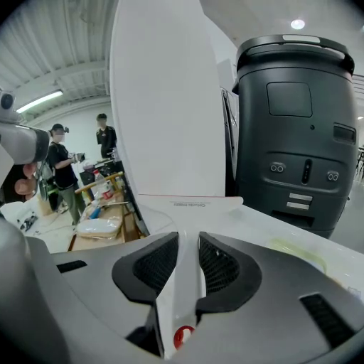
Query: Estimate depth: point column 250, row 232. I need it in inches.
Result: 6.7
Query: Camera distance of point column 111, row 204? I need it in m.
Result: 0.581
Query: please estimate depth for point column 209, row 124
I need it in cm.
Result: 22.2
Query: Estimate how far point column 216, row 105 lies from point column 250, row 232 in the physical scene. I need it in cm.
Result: 28.7
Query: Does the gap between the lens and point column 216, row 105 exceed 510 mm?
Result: No
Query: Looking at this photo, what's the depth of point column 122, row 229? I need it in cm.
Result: 37.1
